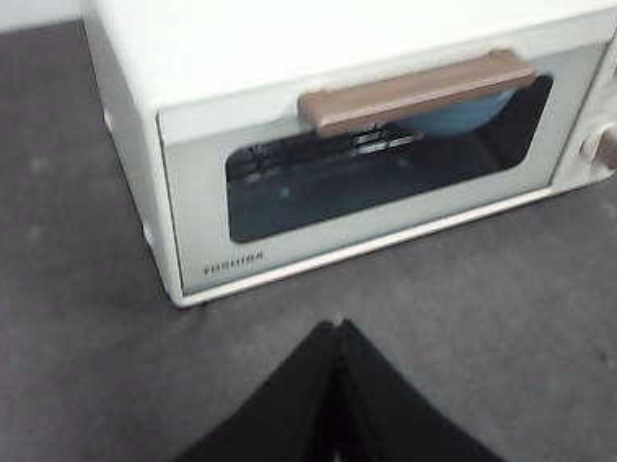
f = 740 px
Teleop check — nudging the hand 0.7 m forward, would it still be short of the blue bowl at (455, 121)? Reply YES or NO.
NO
For the next grasp on the blue bowl, shift left or shift right?
right
